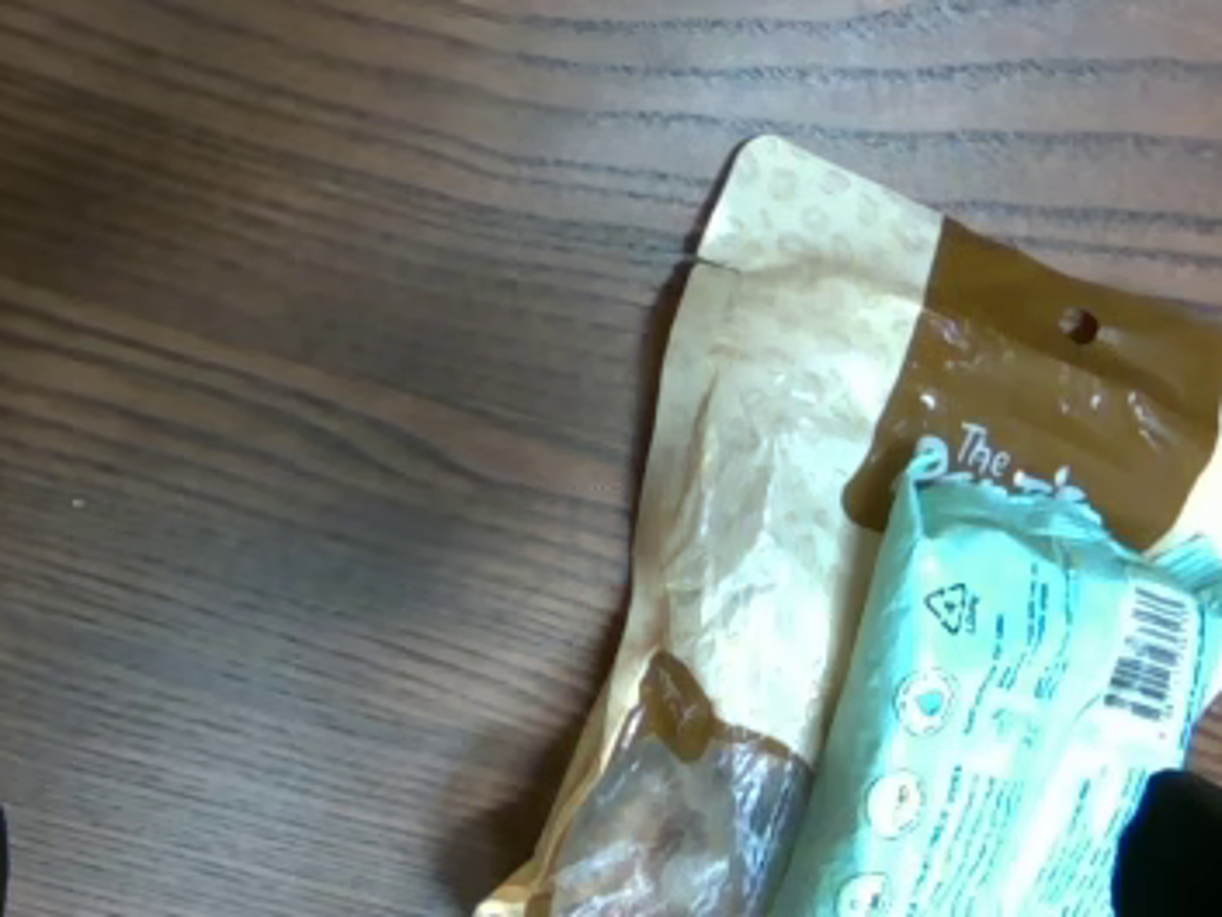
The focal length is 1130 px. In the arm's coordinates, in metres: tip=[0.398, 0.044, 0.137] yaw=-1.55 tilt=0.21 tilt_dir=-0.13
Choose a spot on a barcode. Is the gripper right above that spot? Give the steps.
Barcode: at (1154, 654)
Where the gripper would land: (497, 424)
Offset right in the image: about 0.124 m
Offset up in the image: about -0.037 m
Image right, in the arm's axes = (cos(yaw), sin(yaw)) = (cos(-1.55), sin(-1.55)) = (0.021, -1.000)
Image up, in the arm's axes = (-sin(yaw), cos(yaw)) = (1.000, 0.021)
Move = offset right * image right + offset up * image up = 0.124 * (0.021, -1.000) + (-0.037) * (1.000, 0.021) = (-0.034, -0.125) m
New position = tip + move = (0.398, 0.044) + (-0.034, -0.125) = (0.364, -0.081) m
Length of the move = sqrt((-0.034)^2 + (-0.125)^2) = 0.130 m
Lined up (within 0.02 m)? 0.130 >= 0.02, so no
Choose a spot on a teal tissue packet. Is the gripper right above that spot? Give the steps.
Teal tissue packet: at (1039, 640)
Where the gripper would land: (497, 424)
Offset right in the image: about 0.098 m
Offset up in the image: about -0.030 m
Image right, in the arm's axes = (cos(yaw), sin(yaw)) = (cos(-1.55), sin(-1.55)) = (0.021, -1.000)
Image up, in the arm's axes = (-sin(yaw), cos(yaw)) = (1.000, 0.021)
Move = offset right * image right + offset up * image up = 0.098 * (0.021, -1.000) + (-0.030) * (1.000, 0.021) = (-0.028, -0.099) m
New position = tip + move = (0.398, 0.044) + (-0.028, -0.099) = (0.370, -0.055) m
Length of the move = sqrt((-0.028)^2 + (-0.099)^2) = 0.103 m
Lined up (within 0.02 m)? 0.103 >= 0.02, so no
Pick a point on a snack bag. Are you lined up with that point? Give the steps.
Snack bag: at (890, 349)
Where the gripper would land: (497, 424)
Offset right in the image: about 0.074 m
Offset up in the image: about 0.019 m
Image right, in the arm's axes = (cos(yaw), sin(yaw)) = (cos(-1.55), sin(-1.55)) = (0.021, -1.000)
Image up, in the arm's axes = (-sin(yaw), cos(yaw)) = (1.000, 0.021)
Move = offset right * image right + offset up * image up = 0.074 * (0.021, -1.000) + 0.019 * (1.000, 0.021) = (0.021, -0.074) m
New position = tip + move = (0.398, 0.044) + (0.021, -0.074) = (0.419, -0.030) m
Length of the move = sqrt(0.021^2 + (-0.074)^2) = 0.077 m
Lined up (within 0.02 m)? 0.077 >= 0.02, so no
